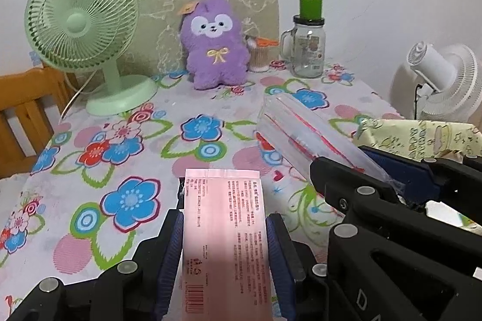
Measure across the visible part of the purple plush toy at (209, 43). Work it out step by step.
Real size ≈ 12.5 cm
Edge pixels: (186, 49), (242, 37)
Size in pixels = √((242 - 186)² + (49 - 37)²) = 57 px
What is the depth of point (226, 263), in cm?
10.7
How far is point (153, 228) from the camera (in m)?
0.293
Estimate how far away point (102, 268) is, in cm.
24.9
